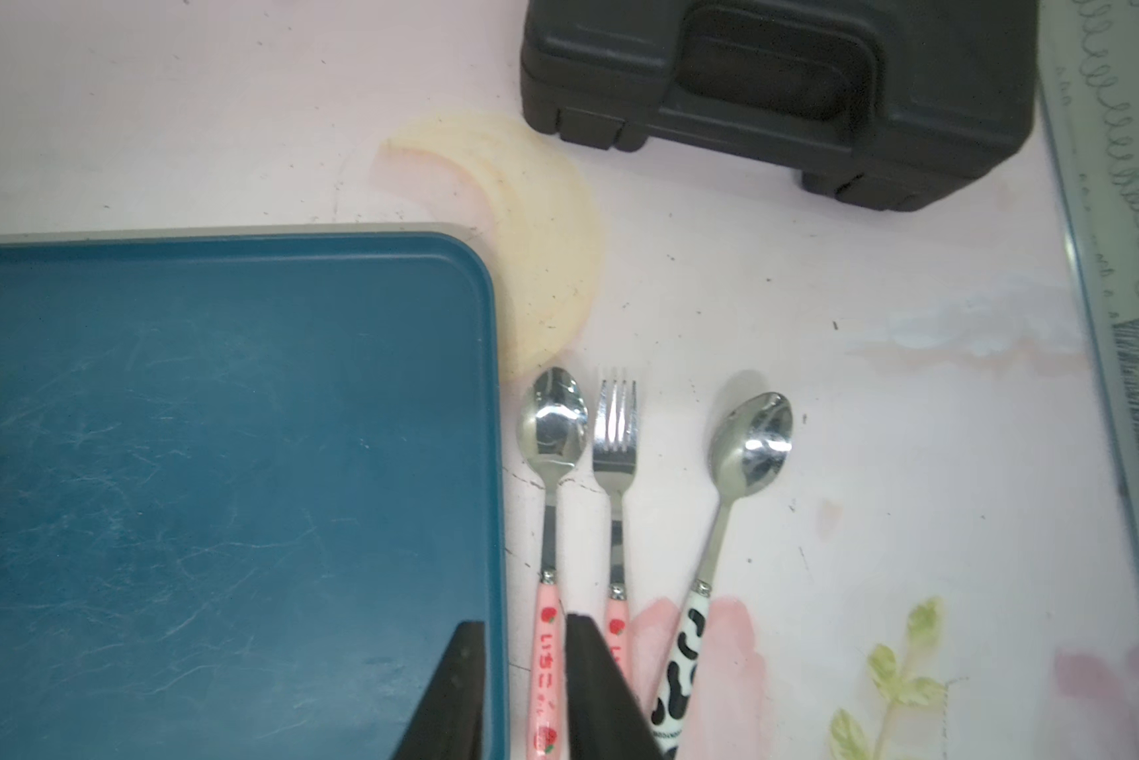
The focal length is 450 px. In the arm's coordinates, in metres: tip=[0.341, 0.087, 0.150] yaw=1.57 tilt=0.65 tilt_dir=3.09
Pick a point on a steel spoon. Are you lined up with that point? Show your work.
Steel spoon: pixel (753, 434)
Spot straight below the gripper: (510, 552)
Error right in the image ≈ 0.119 m
Error up in the image ≈ 0.055 m
Image right, in the arm's axes = (cos(yaw), sin(yaw)) = (cos(1.57), sin(1.57)) = (0.001, 1.000)
Image up, in the arm's axes = (-sin(yaw), cos(yaw)) = (-1.000, 0.001)
Move = error right · image right + error up · image up = 0.119 · (0.001, 1.000) + 0.055 · (-1.000, 0.001) = (-0.055, 0.119) m
New position = tip + move = (0.341, 0.087) + (-0.055, 0.119) = (0.286, 0.206) m
Length of the move = √((-0.055)² + 0.119²) = 0.131 m
Lined up (within 0.02 m)? 0.131 ≥ 0.02, so no
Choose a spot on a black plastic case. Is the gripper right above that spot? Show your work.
Black plastic case: pixel (880, 95)
Spot straight below the gripper: (510, 552)
Error right in the image ≈ 0.167 m
Error up in the image ≈ 0.198 m
Image right, in the arm's axes = (cos(yaw), sin(yaw)) = (cos(1.57), sin(1.57)) = (0.001, 1.000)
Image up, in the arm's axes = (-sin(yaw), cos(yaw)) = (-1.000, 0.001)
Move = error right · image right + error up · image up = 0.167 · (0.001, 1.000) + 0.198 · (-1.000, 0.001) = (-0.198, 0.167) m
New position = tip + move = (0.341, 0.087) + (-0.198, 0.167) = (0.143, 0.254) m
Length of the move = √((-0.198)² + 0.167²) = 0.259 m
Lined up (within 0.02 m)? 0.259 ≥ 0.02, so no
